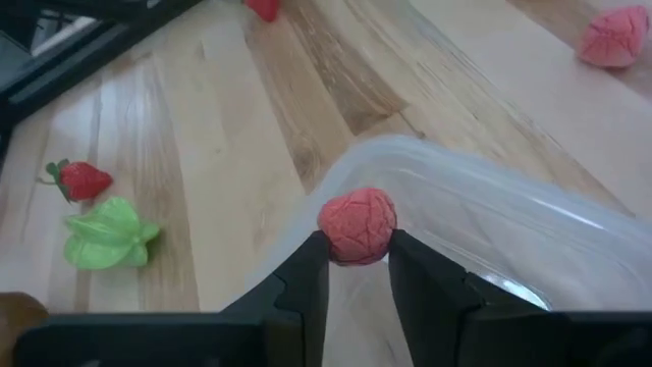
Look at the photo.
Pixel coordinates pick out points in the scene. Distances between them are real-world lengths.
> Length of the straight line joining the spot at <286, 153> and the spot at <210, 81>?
13.0 cm
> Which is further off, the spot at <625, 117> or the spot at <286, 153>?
the spot at <286, 153>
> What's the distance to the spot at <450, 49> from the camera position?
21.9 cm
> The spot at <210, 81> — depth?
30.3 cm
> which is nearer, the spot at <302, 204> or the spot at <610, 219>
the spot at <610, 219>
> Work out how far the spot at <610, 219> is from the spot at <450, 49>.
13.6 cm
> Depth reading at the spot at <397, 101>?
21.5 cm
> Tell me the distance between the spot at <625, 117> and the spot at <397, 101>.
11.6 cm
